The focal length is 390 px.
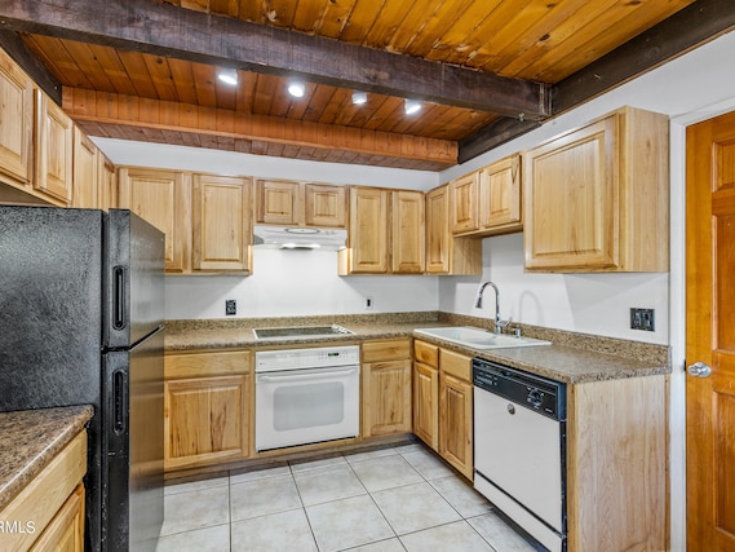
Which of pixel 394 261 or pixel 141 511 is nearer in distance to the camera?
pixel 141 511

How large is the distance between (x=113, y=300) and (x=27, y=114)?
3.11 ft

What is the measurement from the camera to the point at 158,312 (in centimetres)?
204

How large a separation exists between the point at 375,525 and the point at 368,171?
282 centimetres

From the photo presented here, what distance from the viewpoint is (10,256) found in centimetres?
131

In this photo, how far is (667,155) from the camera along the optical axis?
1.93 m

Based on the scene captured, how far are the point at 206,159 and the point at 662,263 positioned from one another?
10.4 feet

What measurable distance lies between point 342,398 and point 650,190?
7.48 ft

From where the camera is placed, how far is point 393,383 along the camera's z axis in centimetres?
308

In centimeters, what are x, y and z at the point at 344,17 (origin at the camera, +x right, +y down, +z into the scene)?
(-11, -121, 180)

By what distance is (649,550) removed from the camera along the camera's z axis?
1876 millimetres

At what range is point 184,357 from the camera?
254 centimetres

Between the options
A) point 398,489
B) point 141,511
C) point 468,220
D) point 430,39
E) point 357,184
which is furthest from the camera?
point 357,184

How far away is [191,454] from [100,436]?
1.35m

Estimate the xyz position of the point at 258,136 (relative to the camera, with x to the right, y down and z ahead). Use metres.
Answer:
(-0.81, -1.04, 2.87)

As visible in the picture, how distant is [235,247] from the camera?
2940 mm

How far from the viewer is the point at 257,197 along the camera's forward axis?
2985 millimetres

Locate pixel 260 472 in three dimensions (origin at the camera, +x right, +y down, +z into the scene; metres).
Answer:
(-0.77, 1.40, 2.74)

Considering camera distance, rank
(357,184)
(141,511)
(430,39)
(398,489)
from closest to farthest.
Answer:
(141,511)
(430,39)
(398,489)
(357,184)

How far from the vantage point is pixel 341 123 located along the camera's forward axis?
305cm

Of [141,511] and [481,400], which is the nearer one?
[141,511]

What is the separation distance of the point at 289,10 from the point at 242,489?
2764 mm

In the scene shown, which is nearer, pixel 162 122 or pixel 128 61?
pixel 128 61
